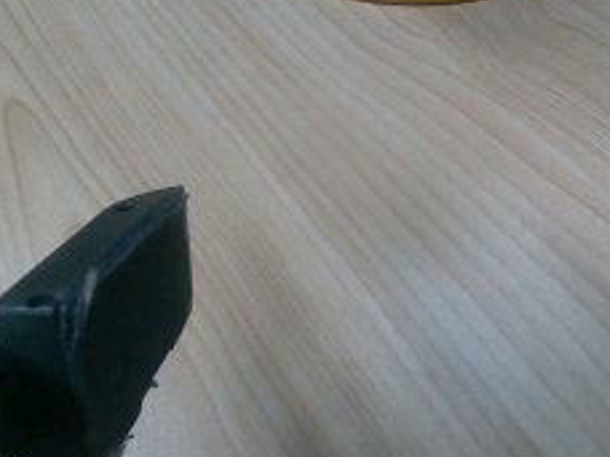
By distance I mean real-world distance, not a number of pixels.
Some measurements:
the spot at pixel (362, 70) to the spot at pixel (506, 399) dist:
11.6 centimeters.
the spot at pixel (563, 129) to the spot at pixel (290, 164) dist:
8.6 centimeters.
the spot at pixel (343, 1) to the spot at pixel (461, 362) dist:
14.6 centimeters.
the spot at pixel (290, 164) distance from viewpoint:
17.4 centimeters.
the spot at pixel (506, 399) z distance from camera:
13.1 centimeters.
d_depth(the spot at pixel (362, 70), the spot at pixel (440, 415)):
6.4 centimeters.
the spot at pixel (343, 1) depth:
21.8 centimeters.
